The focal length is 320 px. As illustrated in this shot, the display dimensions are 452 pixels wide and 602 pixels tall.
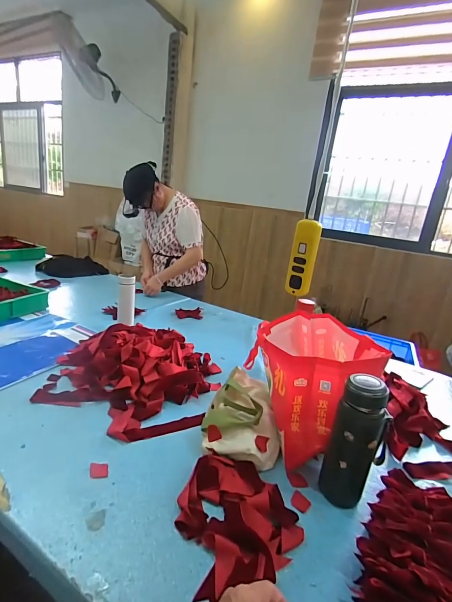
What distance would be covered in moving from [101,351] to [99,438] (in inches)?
13.32

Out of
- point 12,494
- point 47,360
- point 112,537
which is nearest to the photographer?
point 112,537

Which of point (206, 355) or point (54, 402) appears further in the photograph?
point (206, 355)

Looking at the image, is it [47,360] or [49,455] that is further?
[47,360]

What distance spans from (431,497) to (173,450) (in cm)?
51.4

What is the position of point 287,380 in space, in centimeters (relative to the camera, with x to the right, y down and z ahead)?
(13.2, 16.9, 67.8)

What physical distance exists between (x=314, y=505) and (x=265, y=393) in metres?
0.26

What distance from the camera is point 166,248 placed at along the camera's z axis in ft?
5.75

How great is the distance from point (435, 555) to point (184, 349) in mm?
813

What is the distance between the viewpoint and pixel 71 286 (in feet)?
5.85

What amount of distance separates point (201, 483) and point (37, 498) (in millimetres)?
292

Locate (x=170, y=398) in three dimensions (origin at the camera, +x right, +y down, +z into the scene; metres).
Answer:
(-0.149, 0.263, 0.856)

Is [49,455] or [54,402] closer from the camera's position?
[49,455]

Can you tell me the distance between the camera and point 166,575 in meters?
0.47

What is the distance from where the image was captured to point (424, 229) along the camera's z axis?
2.49 metres

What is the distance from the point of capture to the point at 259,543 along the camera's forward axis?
0.49 metres

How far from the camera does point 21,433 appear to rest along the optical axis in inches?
27.45

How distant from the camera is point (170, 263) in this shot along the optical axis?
180.0 cm

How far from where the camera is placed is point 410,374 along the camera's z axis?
45.93 inches

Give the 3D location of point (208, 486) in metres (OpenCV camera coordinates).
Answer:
(-0.033, 0.358, 0.611)

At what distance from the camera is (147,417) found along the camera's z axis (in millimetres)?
802

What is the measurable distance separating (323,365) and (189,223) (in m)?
1.25

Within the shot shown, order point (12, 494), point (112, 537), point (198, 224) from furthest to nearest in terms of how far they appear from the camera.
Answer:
point (198, 224), point (12, 494), point (112, 537)
